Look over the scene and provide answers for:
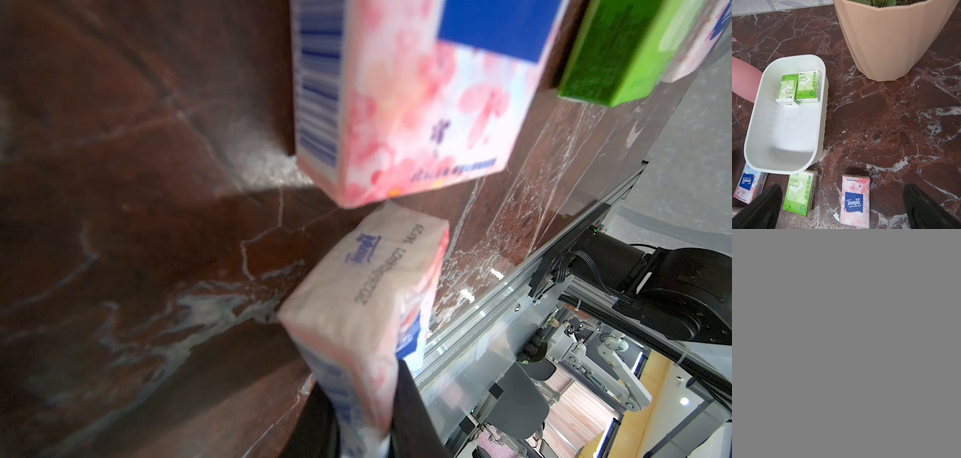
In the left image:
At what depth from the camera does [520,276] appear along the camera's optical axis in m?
0.27

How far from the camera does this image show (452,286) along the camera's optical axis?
0.17 meters

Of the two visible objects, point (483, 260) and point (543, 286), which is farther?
point (543, 286)

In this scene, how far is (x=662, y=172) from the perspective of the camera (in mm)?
489

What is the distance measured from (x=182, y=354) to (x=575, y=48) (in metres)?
0.18

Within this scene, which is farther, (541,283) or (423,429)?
(541,283)

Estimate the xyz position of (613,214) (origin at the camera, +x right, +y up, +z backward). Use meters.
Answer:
(0.504, 0.023, -0.520)

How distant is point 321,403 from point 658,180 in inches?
28.83

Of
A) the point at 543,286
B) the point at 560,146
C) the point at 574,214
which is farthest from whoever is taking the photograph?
the point at 543,286

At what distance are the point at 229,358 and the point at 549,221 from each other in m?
0.28

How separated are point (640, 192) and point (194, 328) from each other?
2.505ft

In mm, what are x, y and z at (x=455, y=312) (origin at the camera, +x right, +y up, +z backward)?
(68, -61, -195)

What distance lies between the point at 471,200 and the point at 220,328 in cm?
11.6

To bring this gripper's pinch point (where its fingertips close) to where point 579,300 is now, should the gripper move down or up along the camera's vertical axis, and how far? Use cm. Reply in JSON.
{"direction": "down", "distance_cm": 9.9}

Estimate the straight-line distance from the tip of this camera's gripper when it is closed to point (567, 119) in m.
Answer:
0.17

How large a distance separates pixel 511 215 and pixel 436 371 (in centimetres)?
14.5

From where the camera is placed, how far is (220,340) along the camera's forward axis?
0.242 feet

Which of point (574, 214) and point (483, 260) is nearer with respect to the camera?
point (483, 260)

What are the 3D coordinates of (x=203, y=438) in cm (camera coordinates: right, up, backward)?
(-5.6, -6.9, -8.9)

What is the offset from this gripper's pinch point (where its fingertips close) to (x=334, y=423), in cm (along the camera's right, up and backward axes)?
(-0.9, -0.2, 2.2)

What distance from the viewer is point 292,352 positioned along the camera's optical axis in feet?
0.32

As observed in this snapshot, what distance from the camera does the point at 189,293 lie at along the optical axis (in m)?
0.06

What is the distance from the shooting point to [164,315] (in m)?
0.06

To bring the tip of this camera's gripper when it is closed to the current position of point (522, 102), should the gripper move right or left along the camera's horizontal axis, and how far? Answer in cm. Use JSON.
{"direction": "right", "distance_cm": 3.5}

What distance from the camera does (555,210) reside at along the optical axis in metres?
0.24

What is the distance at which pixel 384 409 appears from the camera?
0.202 feet

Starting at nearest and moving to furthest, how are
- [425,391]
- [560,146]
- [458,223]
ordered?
[458,223]
[560,146]
[425,391]
